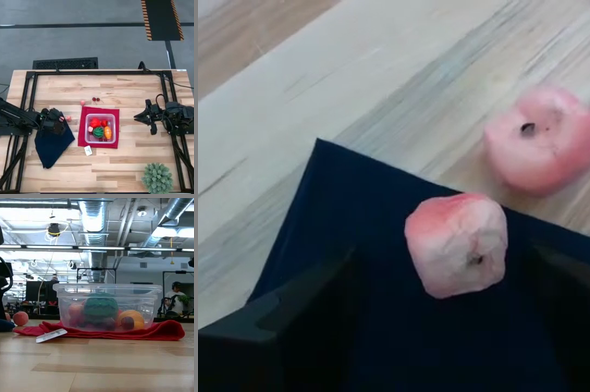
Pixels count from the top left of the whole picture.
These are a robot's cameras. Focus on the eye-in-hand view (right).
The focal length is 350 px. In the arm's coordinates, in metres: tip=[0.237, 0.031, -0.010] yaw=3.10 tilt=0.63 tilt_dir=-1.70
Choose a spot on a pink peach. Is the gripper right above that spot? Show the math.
Pink peach: pixel (457, 245)
Spot straight below the gripper: (439, 260)
Offset right in the picture ≈ 0.002 m
Offset up in the picture ≈ 0.001 m
Picture right, in the arm's axes = (cos(yaw), sin(yaw)) = (cos(3.10), sin(3.10)) = (-0.999, 0.042)
Picture up, in the arm's axes = (-sin(yaw), cos(yaw)) = (-0.042, -0.999)
Move = offset right · picture right + offset up · picture up = 0.002 · (-0.999, 0.042) + 0.001 · (-0.042, -0.999) = (-0.002, -0.001) m
New position = tip + move = (0.237, 0.031) + (-0.002, -0.001) = (0.235, 0.030) m
Length of the move = √((-0.002)² + (-0.001)²) = 0.002 m
Lined up (within 0.02 m)? 0.002 < 0.02, so yes
